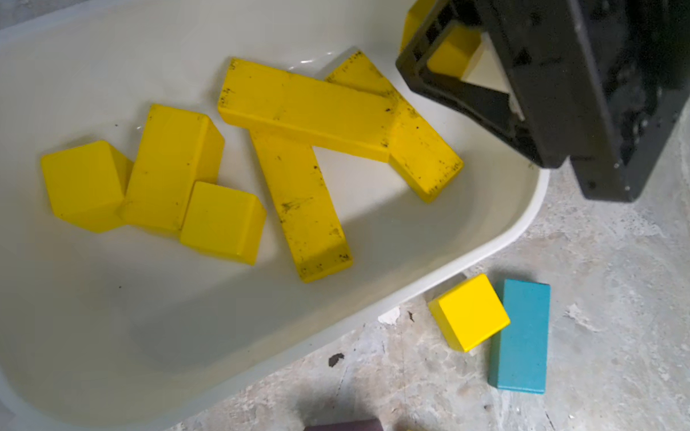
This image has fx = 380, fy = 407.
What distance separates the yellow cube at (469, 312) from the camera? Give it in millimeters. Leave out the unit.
191
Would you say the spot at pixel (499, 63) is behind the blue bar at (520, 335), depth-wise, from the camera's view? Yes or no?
No.
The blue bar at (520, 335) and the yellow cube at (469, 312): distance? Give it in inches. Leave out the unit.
1.5
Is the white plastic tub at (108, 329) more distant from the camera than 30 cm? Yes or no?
No.
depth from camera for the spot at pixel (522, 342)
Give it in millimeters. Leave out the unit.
200
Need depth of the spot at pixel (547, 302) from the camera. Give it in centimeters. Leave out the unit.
20.5
